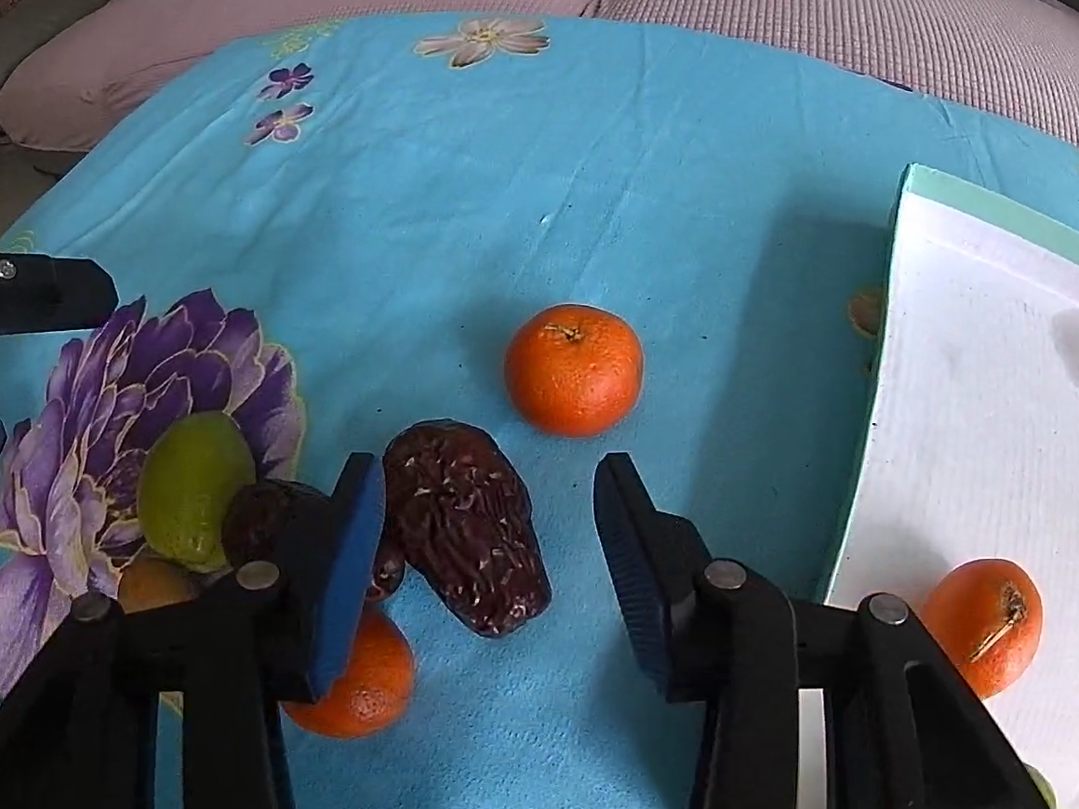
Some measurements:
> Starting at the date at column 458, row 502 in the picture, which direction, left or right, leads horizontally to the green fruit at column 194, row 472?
left
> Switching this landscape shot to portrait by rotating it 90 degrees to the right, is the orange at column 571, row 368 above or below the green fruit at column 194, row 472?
below
